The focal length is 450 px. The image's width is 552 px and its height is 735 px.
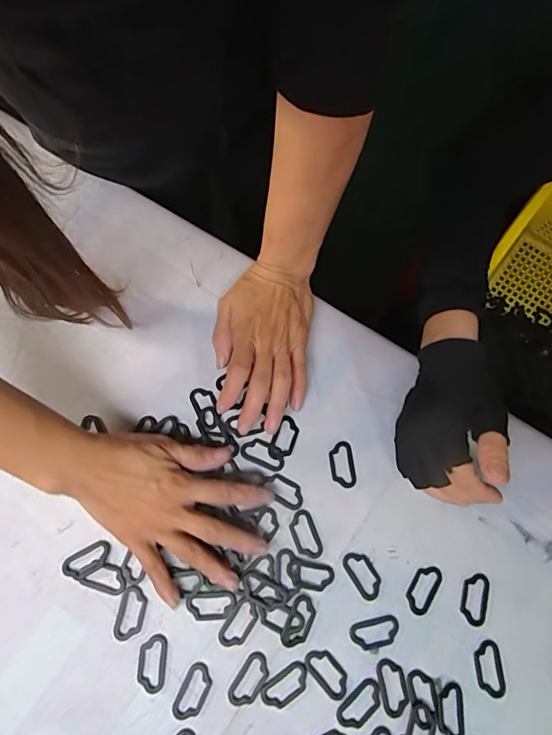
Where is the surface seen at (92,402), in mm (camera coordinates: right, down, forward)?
(-163, 31, 402)

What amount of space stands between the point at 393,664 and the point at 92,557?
0.25 metres

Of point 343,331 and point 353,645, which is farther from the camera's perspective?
point 343,331

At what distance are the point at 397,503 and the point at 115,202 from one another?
15.36 inches

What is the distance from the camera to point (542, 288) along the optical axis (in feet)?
1.73

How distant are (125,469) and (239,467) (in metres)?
0.10

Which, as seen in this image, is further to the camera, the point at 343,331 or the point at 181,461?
the point at 343,331

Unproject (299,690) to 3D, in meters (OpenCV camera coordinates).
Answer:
(0.018, 0.247, 0.346)

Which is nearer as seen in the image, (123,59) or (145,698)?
(123,59)

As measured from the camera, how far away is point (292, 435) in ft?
1.29

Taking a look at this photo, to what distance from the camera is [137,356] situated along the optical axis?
1.349 feet

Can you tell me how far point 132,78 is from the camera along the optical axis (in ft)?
1.05

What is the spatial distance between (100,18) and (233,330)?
0.23m

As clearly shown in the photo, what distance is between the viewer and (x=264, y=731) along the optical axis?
1.109 feet

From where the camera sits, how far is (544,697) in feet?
1.14

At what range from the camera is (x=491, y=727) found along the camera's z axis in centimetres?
34.2

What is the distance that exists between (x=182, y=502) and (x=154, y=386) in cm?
11.1

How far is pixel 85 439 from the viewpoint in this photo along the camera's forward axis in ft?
1.09

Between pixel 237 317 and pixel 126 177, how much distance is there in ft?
0.66

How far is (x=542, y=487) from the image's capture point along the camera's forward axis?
38.8 cm

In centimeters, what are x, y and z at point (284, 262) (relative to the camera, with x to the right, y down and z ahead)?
(0.7, -8.9, 38.3)
